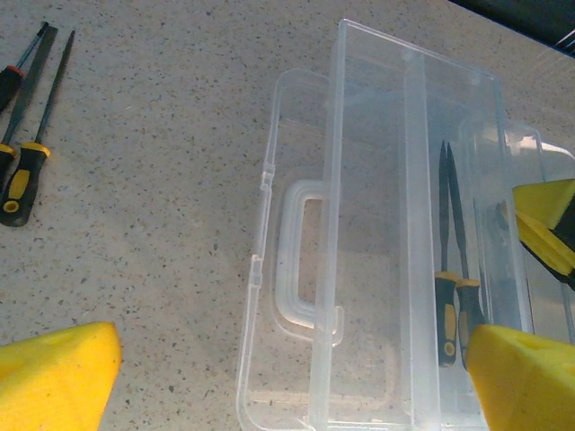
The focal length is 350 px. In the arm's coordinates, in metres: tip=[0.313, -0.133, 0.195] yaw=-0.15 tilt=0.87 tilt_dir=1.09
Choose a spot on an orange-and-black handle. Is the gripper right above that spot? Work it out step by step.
Orange-and-black handle: at (22, 171)
Going straight down, the gripper lands at: (202, 338)
Gap right in the picture ≈ -0.132 m
Gap up in the picture ≈ 0.106 m
Picture right, in the arm's axes = (cos(yaw), sin(yaw)) = (cos(-0.15), sin(-0.15)) = (0.989, -0.149)
Picture up, in the arm's axes = (-sin(yaw), cos(yaw)) = (0.149, 0.989)
Move = gap right × picture right + gap up × picture up = -0.132 × (0.989, -0.149) + 0.106 × (0.149, 0.989) = (-0.115, 0.125) m
Goal = tip + move = (0.313, -0.133) + (-0.115, 0.125) = (0.198, -0.008) m
Length of the move = √((-0.115)² + 0.125²) = 0.170 m
Lined up (within 0.02 m)? 0.170 ≥ 0.02, so no
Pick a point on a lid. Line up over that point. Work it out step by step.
Lid: at (292, 377)
Going straight down, the gripper lands at: (202, 338)
Gap right in the picture ≈ 0.070 m
Gap up in the picture ≈ -0.028 m
Picture right, in the arm's axes = (cos(yaw), sin(yaw)) = (cos(-0.15), sin(-0.15)) = (0.989, -0.149)
Picture up, in the arm's axes = (-sin(yaw), cos(yaw)) = (0.149, 0.989)
Move = gap right × picture right + gap up × picture up = 0.070 × (0.989, -0.149) + (-0.028) × (0.149, 0.989) = (0.065, -0.038) m
Goal = tip + move = (0.313, -0.133) + (0.065, -0.038) = (0.378, -0.171) m
Length of the move = √(0.065² + (-0.038)²) = 0.075 m
Lined up before moving (within 0.02 m)? 0.075 ≥ 0.02, so no
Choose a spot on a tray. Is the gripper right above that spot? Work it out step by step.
Tray: at (422, 108)
Going straight down, the gripper lands at: (202, 338)
Gap right in the picture ≈ 0.112 m
Gap up in the picture ≈ 0.143 m
Picture right, in the arm's axes = (cos(yaw), sin(yaw)) = (cos(-0.15), sin(-0.15)) = (0.989, -0.149)
Picture up, in the arm's axes = (-sin(yaw), cos(yaw)) = (0.149, 0.989)
Move = gap right × picture right + gap up × picture up = 0.112 × (0.989, -0.149) + 0.143 × (0.149, 0.989) = (0.132, 0.125) m
Goal = tip + move = (0.313, -0.133) + (0.132, 0.125) = (0.445, -0.008) m
Length of the move = √(0.132² + 0.125²) = 0.182 m
Lined up (within 0.02 m)? 0.182 ≥ 0.02, so no
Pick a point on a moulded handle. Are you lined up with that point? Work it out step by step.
Moulded handle: at (296, 259)
Going straight down, the gripper lands at: (202, 338)
Gap right in the picture ≈ 0.070 m
Gap up in the picture ≈ 0.063 m
Picture right, in the arm's axes = (cos(yaw), sin(yaw)) = (cos(-0.15), sin(-0.15)) = (0.989, -0.149)
Picture up, in the arm's axes = (-sin(yaw), cos(yaw)) = (0.149, 0.989)
Move = gap right × picture right + gap up × picture up = 0.070 × (0.989, -0.149) + 0.063 × (0.149, 0.989) = (0.079, 0.052) m
Goal = tip + move = (0.313, -0.133) + (0.079, 0.052) = (0.392, -0.081) m
Length of the move = √(0.079² + 0.052²) = 0.095 m
Lined up (within 0.02 m)? 0.095 ≥ 0.02, so no
